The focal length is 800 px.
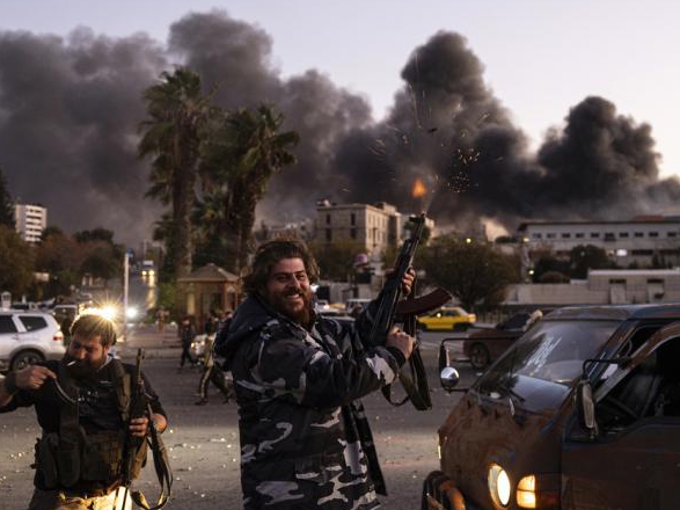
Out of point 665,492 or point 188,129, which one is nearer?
point 665,492

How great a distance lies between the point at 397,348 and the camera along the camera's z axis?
293 centimetres

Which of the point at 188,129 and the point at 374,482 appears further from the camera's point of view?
the point at 188,129

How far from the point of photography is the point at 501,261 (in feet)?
198

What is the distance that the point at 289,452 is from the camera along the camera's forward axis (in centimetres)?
283

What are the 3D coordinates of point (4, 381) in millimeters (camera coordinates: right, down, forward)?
(-1554, 587, 3676)

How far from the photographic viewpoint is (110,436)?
3.76 metres

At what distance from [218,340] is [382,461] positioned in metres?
6.00

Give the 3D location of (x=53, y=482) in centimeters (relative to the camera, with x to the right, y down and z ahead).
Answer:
(-131, 104, 365)

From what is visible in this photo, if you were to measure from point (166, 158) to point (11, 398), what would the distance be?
37153mm

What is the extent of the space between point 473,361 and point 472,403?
52.2 ft

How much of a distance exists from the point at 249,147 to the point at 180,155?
3.48 metres

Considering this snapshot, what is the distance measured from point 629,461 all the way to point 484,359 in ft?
56.1

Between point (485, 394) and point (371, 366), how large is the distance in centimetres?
198

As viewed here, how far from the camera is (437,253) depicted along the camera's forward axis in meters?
63.3

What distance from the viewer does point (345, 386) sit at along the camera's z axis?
273 centimetres

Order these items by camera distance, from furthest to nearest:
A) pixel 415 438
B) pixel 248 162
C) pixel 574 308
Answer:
1. pixel 248 162
2. pixel 415 438
3. pixel 574 308

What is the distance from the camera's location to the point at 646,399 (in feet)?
12.9

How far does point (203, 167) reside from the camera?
4107 cm

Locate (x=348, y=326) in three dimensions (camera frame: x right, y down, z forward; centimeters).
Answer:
(3, 29, 329)

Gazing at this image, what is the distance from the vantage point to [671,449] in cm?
335

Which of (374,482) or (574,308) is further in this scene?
(574,308)

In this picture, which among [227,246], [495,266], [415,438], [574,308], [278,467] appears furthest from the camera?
[495,266]
